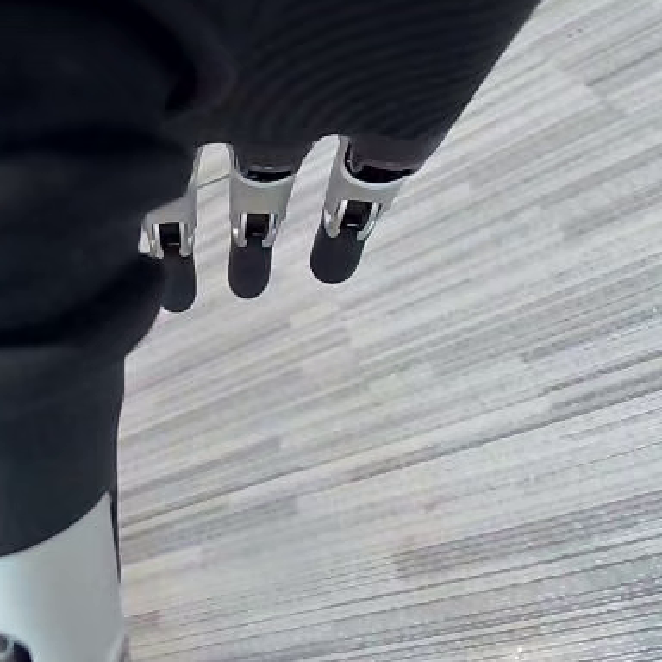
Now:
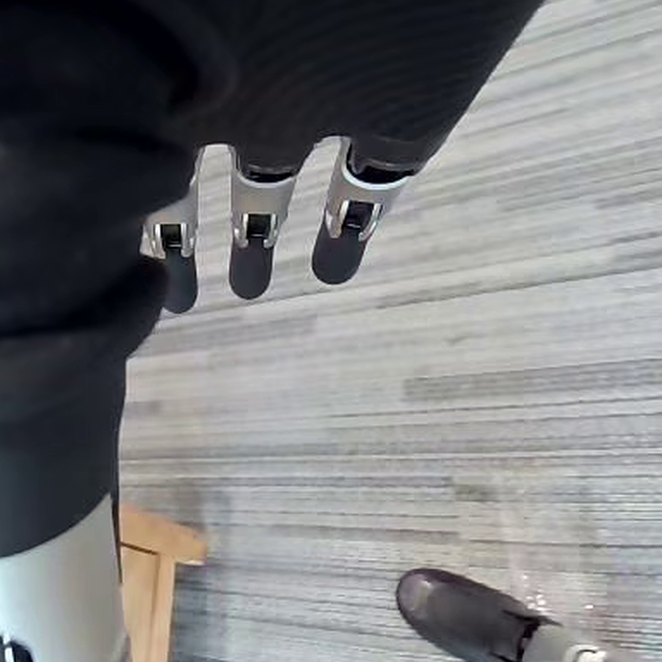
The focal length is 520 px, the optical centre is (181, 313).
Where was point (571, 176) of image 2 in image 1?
[486, 320]
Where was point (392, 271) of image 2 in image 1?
[352, 434]
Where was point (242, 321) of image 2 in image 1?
[221, 509]
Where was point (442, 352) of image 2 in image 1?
[418, 512]
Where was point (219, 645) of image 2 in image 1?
out of view
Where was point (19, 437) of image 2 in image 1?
on the gripper
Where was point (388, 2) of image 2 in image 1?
on the gripper
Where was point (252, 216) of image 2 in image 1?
on the gripper
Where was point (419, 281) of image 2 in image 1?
[379, 441]
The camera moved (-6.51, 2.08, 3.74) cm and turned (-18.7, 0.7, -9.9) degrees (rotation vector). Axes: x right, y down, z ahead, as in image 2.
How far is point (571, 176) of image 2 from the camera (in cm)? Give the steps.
Match in image 1: (486, 320)
Lens distortion: small
Corrected for the turn = (486, 320) rotated by (18.7, -0.7, 9.9) degrees = (496, 201)
Parallax in x = 496 - 571 = -75 px
Pixels from centre = 496 - 181 = 315 px
Depth = (focal length × move right - pixels from centre × move ahead) / parallax = (520 × (-6.51) - 315 × 3.74) / (-75) = (-3385.2 - 1178.1) / (-75) = -4563.3 / (-75) = 60.8 cm
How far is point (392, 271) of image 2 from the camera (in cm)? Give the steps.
Match in image 1: (352, 434)
Lens distortion: small
Corrected for the turn = (352, 434) rotated by (18.7, -0.7, 9.9) degrees = (332, 289)
Parallax in x = 332 - 392 = -60 px
Pixels from centre = 332 - 181 = 151 px
Depth = (focal length × move right - pixels from centre × move ahead) / parallax = (520 × (-6.51) - 151 × 3.74) / (-60) = (-3385.2 - 564.74) / (-60) = -3949.94 / (-60) = 65.8 cm
